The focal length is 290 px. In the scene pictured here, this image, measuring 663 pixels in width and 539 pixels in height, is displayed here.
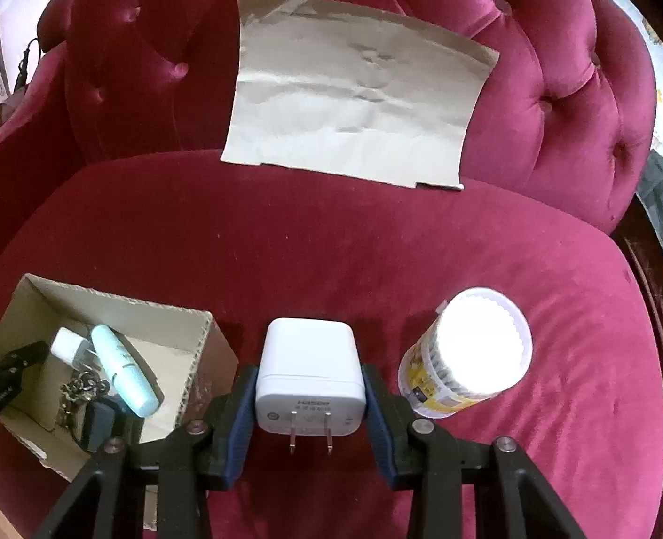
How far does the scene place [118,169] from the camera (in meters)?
0.354

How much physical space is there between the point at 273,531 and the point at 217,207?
292mm

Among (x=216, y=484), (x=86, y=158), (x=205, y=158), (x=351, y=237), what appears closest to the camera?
(x=216, y=484)

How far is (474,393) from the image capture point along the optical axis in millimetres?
117

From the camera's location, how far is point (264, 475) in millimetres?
143

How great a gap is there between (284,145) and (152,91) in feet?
0.820

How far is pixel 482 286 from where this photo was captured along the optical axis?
0.236 metres

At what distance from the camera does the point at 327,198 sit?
296mm

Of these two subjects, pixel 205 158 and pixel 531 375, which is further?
pixel 205 158

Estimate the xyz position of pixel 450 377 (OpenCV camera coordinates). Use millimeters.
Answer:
(58, 50, 123)

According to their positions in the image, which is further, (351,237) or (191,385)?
(351,237)

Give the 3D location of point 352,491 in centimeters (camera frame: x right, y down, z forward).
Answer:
(1.6, 13.6, 14.0)

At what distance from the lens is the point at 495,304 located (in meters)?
0.137

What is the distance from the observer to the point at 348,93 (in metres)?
0.309

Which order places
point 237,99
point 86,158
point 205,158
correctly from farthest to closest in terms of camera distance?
1. point 86,158
2. point 205,158
3. point 237,99

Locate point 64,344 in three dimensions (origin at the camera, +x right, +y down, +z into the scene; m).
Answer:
(-0.209, 0.053, 0.148)

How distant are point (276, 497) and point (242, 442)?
105 millimetres

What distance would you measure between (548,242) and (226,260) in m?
0.366

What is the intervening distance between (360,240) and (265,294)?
99mm

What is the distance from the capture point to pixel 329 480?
14.4 cm

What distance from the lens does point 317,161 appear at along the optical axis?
329mm

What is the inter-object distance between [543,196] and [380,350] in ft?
1.230
